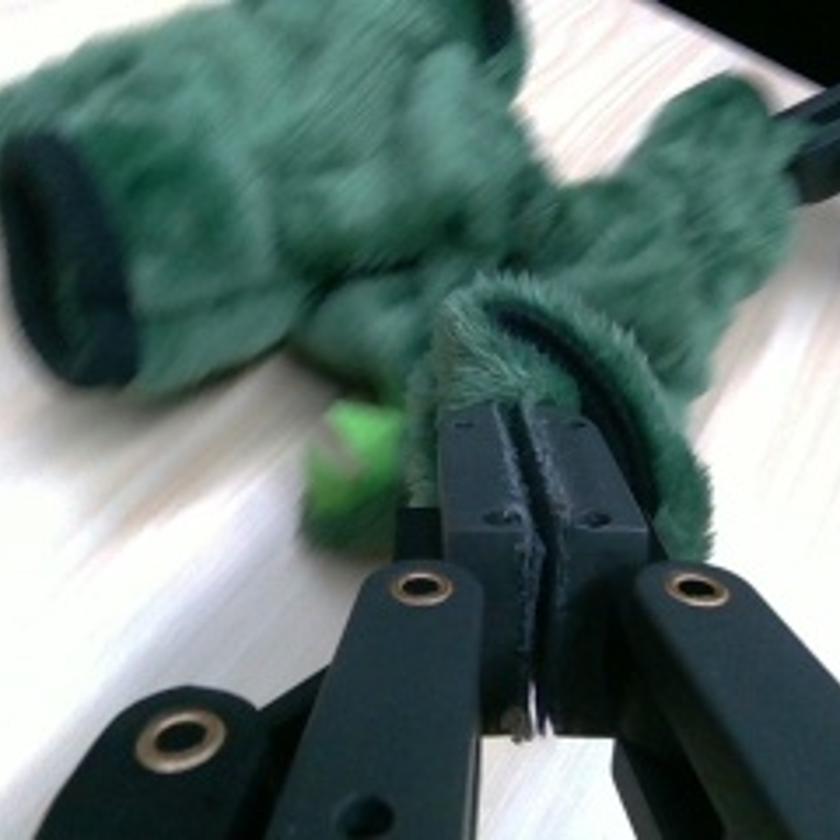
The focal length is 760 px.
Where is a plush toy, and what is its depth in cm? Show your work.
Position in the image: (267, 180)
Endpoints: (7, 256), (755, 286)
Span in the image = √((755 - 7)² + (286 - 256)²) = 749 px
Physical span ≈ 18.1 cm
Distance = focal length × physical span / span in the image = 760 × 18.1 / 749 = 18.4 cm
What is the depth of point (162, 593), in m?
0.160
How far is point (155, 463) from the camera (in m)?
0.177
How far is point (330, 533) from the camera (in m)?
0.171
